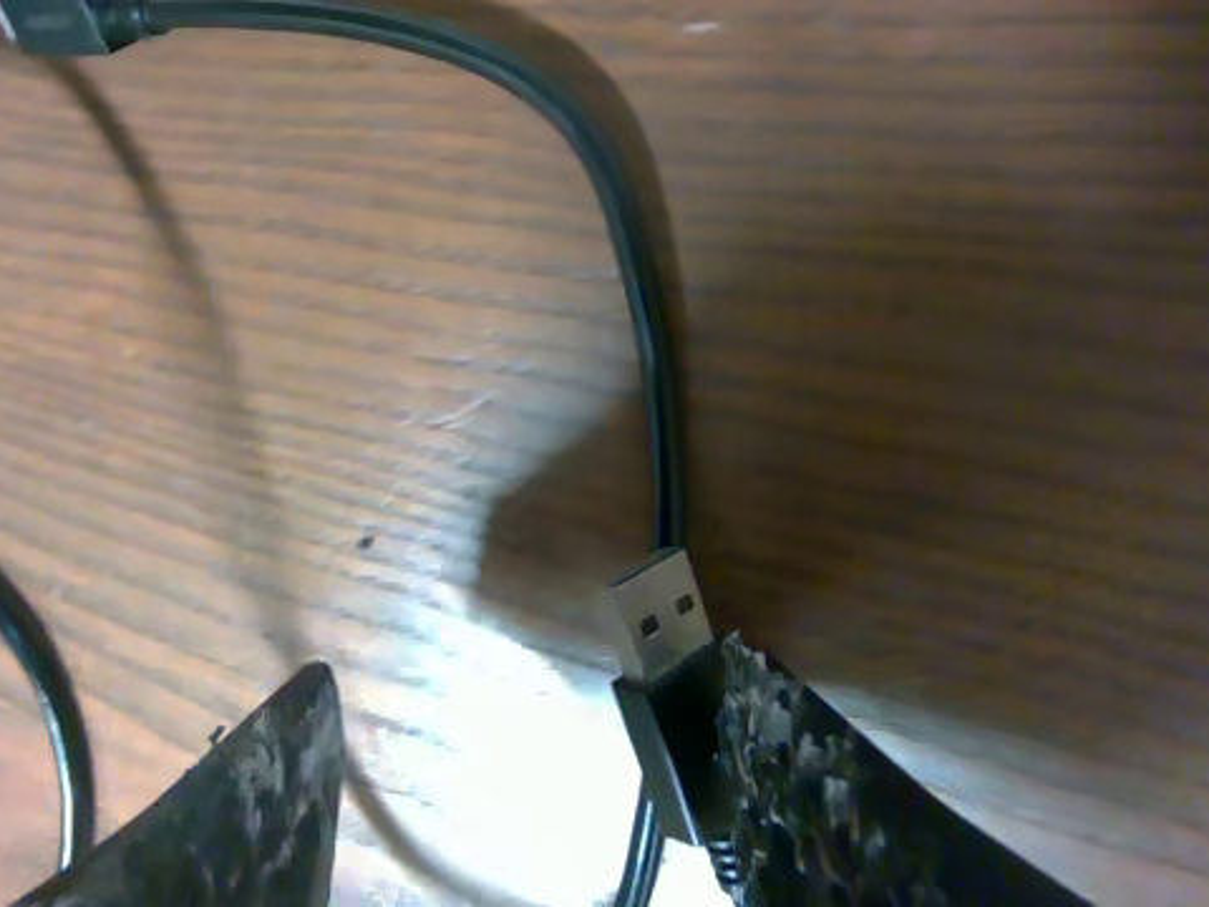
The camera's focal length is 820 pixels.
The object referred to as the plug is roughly 3.7 centimeters long.
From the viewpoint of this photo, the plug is 10.2 centimeters away.
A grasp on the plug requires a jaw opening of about 1.3 centimeters.
